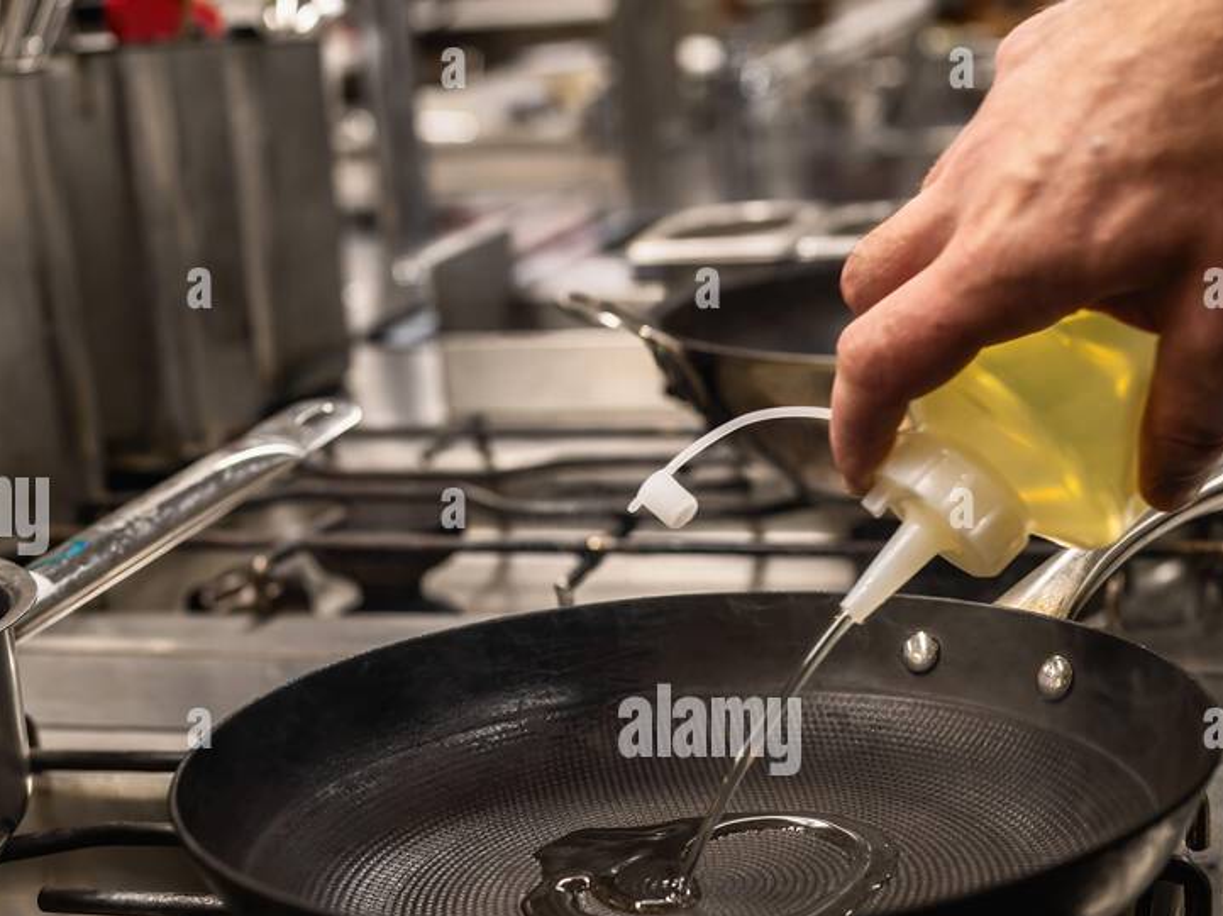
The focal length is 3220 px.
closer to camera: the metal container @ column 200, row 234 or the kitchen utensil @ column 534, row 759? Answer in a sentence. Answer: Looking at the metal container @ column 200, row 234 and the kitchen utensil @ column 534, row 759, the camera sits closer to the kitchen utensil.
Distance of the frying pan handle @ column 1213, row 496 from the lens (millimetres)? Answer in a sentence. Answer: The frying pan handle @ column 1213, row 496 has a depth from the camera of 1014 millimetres.
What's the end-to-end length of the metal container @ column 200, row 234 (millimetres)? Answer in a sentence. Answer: In the real world, the longest dimension of the metal container @ column 200, row 234 is about 186 millimetres.
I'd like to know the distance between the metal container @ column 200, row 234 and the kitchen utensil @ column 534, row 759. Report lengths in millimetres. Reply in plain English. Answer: Straight-line distance, the metal container @ column 200, row 234 to the kitchen utensil @ column 534, row 759: 583 millimetres.
